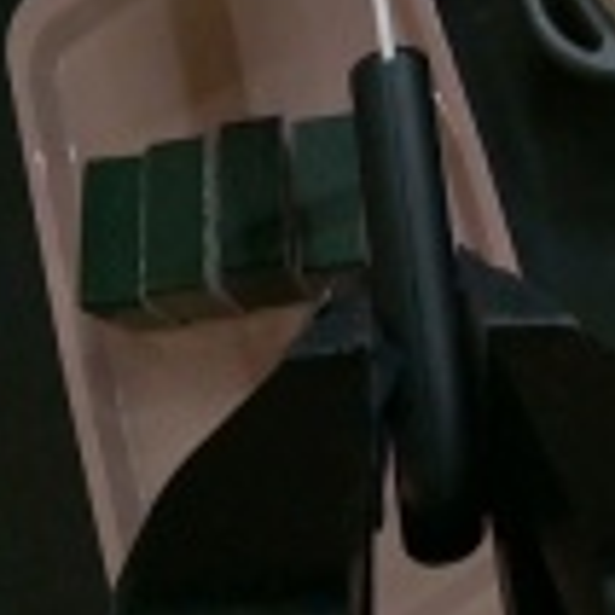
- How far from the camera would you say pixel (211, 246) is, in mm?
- Roughly 295 mm.
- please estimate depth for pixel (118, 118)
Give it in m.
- 0.354 m.
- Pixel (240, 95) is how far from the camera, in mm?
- Its depth is about 343 mm.
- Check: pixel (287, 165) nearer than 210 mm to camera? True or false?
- False.
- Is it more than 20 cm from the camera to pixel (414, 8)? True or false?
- True.
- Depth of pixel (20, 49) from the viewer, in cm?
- Close to 35.9 cm.
